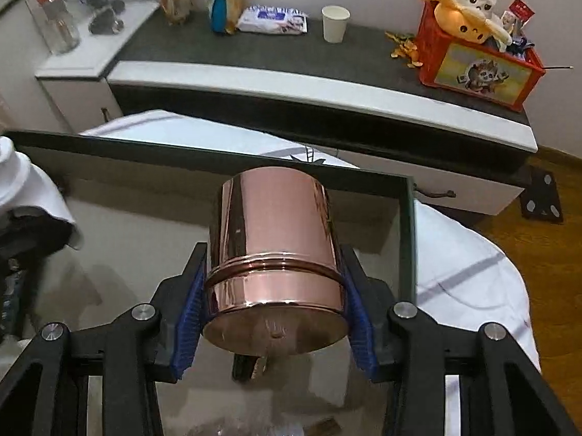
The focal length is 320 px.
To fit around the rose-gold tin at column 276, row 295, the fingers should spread 4cm.
